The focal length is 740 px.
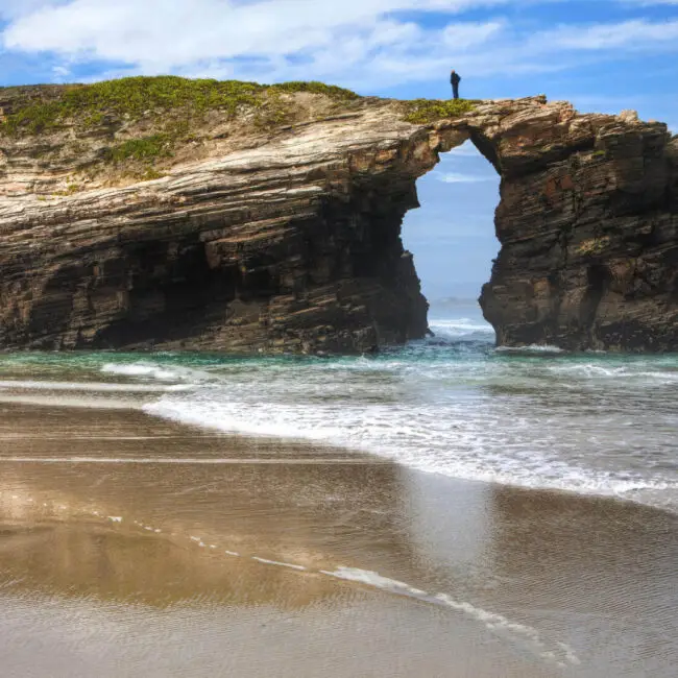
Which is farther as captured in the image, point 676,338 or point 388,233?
point 388,233

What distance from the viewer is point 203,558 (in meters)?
5.13

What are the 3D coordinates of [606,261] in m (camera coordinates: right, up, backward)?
(10.06, 2.92, -27.97)

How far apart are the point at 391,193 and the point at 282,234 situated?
5.08 metres

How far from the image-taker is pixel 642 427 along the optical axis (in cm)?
1054

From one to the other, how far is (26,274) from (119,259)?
11.9ft

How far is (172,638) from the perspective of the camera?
12.7 ft

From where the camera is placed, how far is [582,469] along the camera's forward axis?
25.8 ft

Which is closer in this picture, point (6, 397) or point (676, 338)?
point (6, 397)

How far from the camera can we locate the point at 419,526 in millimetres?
5992

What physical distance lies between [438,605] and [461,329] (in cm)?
6081

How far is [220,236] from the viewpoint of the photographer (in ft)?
88.4

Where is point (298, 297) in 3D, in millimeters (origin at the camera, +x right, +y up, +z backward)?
(-1485, 1524, -27500)

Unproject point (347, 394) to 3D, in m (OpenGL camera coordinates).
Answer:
(0.17, -1.06, -14.13)

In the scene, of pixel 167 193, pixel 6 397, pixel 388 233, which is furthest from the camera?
pixel 388 233

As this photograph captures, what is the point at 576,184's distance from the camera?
28219 millimetres

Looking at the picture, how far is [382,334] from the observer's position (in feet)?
107

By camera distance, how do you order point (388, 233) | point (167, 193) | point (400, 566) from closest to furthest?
point (400, 566)
point (167, 193)
point (388, 233)

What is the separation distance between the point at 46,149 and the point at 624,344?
2476 centimetres

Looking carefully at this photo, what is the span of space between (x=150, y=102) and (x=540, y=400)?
26125 millimetres

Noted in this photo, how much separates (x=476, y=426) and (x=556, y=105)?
21.5 metres

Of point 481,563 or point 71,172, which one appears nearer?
point 481,563

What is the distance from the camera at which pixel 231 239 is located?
26.9 meters
